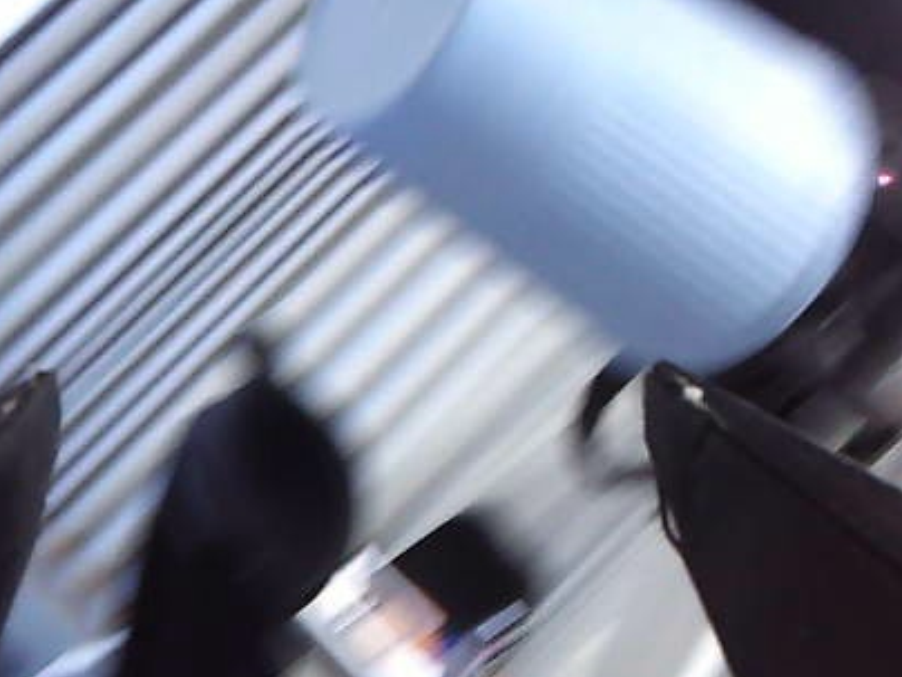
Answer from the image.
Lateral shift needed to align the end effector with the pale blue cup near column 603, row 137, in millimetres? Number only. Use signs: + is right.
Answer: 49
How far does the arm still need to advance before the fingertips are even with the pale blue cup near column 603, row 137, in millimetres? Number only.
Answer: 72
